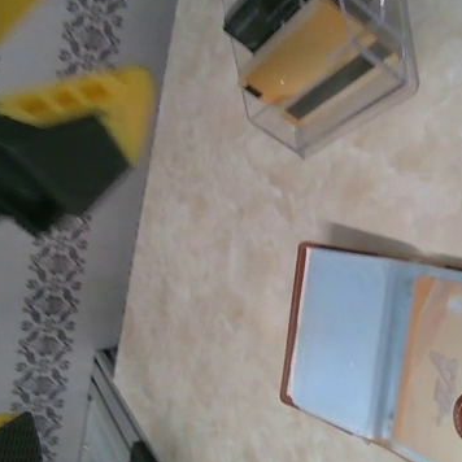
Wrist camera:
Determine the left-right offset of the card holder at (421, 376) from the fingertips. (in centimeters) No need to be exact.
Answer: 7 centimeters to the right
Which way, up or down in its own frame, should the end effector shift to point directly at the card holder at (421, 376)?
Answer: down
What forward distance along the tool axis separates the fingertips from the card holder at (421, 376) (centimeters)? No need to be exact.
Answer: 13 centimeters
